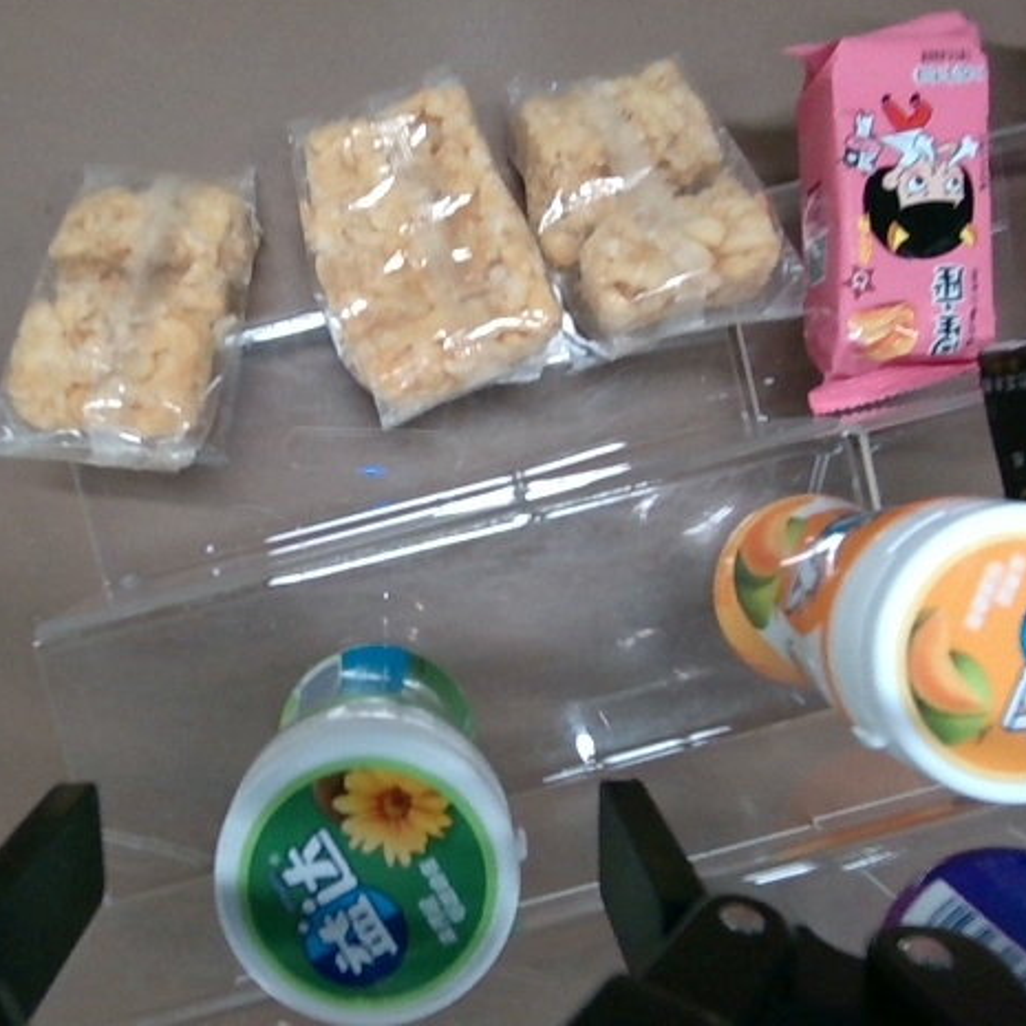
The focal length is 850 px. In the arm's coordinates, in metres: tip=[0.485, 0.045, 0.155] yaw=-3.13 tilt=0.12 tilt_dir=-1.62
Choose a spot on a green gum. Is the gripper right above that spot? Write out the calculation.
Green gum: pixel (365, 859)
Spot straight below the gripper: (358, 789)
Error right in the image ≈ 0.002 m
Error up in the image ≈ -0.010 m
Image right, in the arm's axes = (cos(yaw), sin(yaw)) = (cos(-3.13), sin(-3.13)) = (-1.000, -0.012)
Image up, in the arm's axes = (-sin(yaw), cos(yaw)) = (0.012, -1.000)
Move = error right × image right + error up × image up = 0.002 × (-1.000, -0.012) + (-0.010) × (0.012, -1.000) = (-0.002, 0.010) m
Goal = tip + move = (0.485, 0.045) + (-0.002, 0.010) = (0.483, 0.055) m
Distance to move = √((-0.002)² + 0.010²) = 0.010 m
Lined up (within 0.02 m)? 0.010 < 0.02, so yes
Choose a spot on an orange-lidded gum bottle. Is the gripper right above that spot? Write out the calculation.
Orange-lidded gum bottle: pixel (976, 640)
Spot straight below the gripper: (358, 789)
Error right in the image ≈ 0.110 m
Error up in the image ≈ 0.026 m
Image right, in the arm's axes = (cos(yaw), sin(yaw)) = (cos(-3.13), sin(-3.13)) = (-1.000, -0.012)
Image up, in the arm's axes = (-sin(yaw), cos(yaw)) = (0.012, -1.000)
Move = error right × image right + error up × image up = 0.110 × (-1.000, -0.012) + 0.026 × (0.012, -1.000) = (-0.110, -0.027) m
Goal = tip + move = (0.485, 0.045) + (-0.110, -0.027) = (0.375, 0.018) m
Distance to move = √((-0.110)² + (-0.027)²) = 0.113 m
Lined up (within 0.02 m)? 0.113 ≥ 0.02, so no
